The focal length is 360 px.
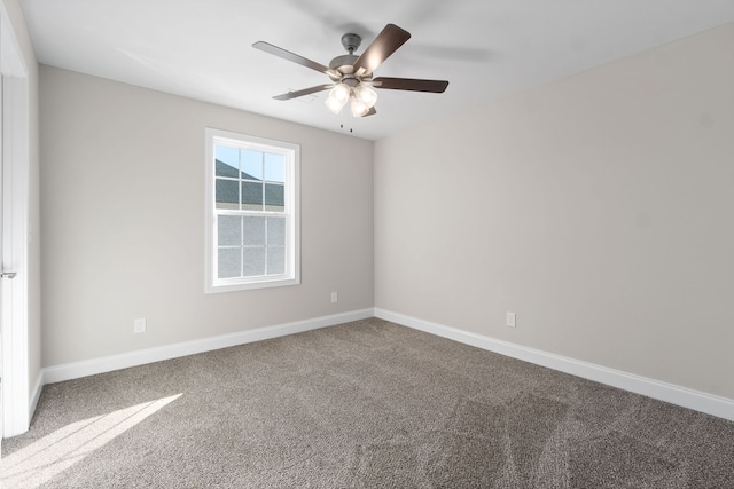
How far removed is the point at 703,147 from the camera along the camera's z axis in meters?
2.32

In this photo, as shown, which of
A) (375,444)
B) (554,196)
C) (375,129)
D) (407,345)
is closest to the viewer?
(375,444)

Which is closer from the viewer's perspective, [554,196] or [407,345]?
[554,196]

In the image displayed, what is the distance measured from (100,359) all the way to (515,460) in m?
3.16

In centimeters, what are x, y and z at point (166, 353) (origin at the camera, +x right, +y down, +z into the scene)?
(-181, 99, 328)

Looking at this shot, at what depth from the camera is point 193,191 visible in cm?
343

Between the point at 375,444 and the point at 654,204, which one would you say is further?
the point at 654,204

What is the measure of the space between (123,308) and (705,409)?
4335mm

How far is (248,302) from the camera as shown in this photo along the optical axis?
3.82m

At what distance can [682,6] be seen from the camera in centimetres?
206

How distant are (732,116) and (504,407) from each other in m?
2.30

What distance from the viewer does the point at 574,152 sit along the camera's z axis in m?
2.94

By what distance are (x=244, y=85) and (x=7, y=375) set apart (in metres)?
2.55

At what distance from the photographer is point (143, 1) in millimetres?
2043

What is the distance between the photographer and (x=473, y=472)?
67.6 inches

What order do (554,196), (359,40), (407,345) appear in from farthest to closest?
1. (407,345)
2. (554,196)
3. (359,40)

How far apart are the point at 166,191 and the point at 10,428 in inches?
77.8

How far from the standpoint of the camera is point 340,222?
4.55 meters

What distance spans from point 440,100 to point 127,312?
3.40m

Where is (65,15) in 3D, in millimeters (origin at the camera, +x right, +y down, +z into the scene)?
(-1814, -1382, 2178)

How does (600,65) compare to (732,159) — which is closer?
(732,159)

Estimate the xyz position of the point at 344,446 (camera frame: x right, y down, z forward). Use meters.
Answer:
(-0.12, 1.08, 1.94)

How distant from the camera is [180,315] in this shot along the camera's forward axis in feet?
11.1
